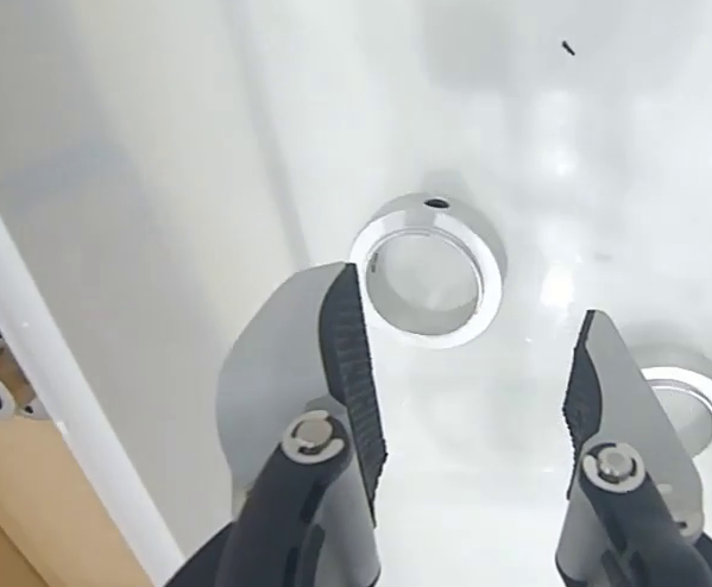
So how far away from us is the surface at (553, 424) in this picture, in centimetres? Looks like 20.2 cm.
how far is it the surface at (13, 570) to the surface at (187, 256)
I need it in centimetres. Looks like 29.1 cm.
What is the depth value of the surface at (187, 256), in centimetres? Somewhere near 21.6 cm.
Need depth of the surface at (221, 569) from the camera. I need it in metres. That's 0.075 m.
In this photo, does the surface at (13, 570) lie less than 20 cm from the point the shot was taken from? no
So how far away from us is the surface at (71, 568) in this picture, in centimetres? That's 36.9 cm.
